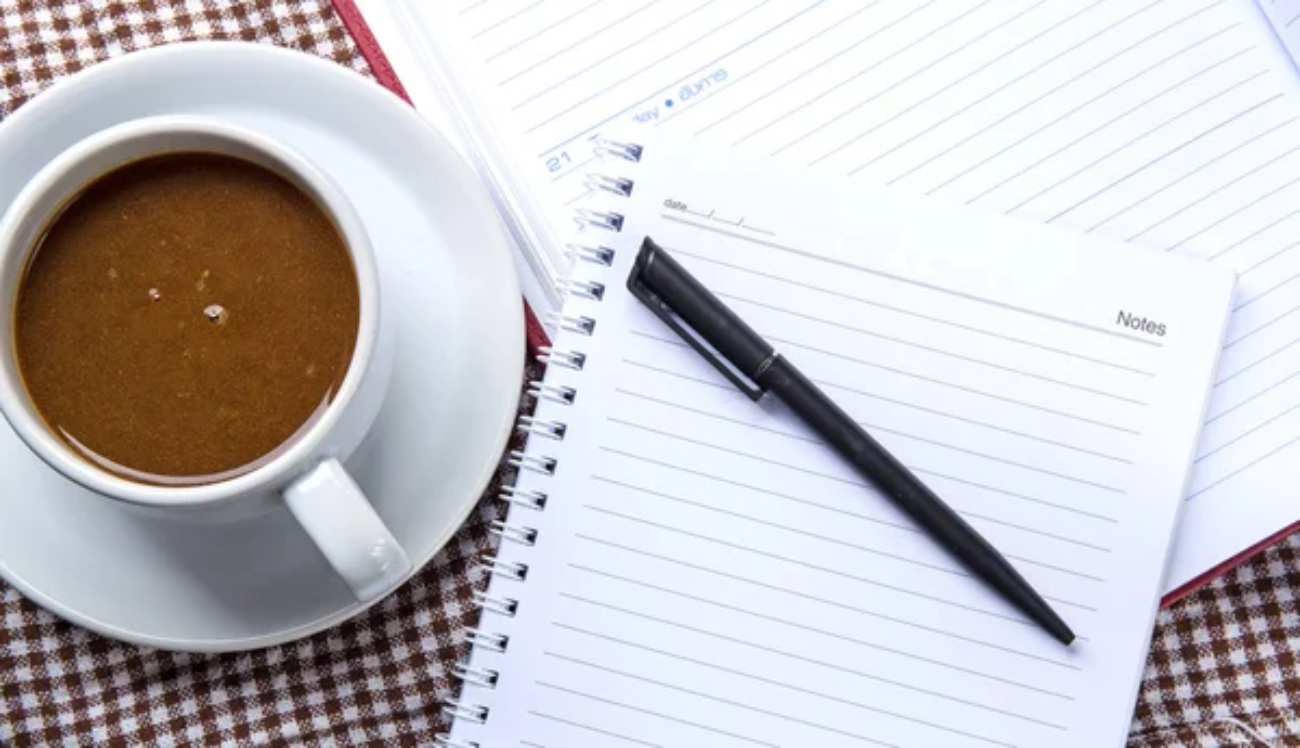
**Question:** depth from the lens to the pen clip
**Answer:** 49.3 centimeters

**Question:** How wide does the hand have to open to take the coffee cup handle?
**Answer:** 1.4 centimeters

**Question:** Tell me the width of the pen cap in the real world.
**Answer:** 1.0 centimeters

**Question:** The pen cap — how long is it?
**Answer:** 4.1 centimeters

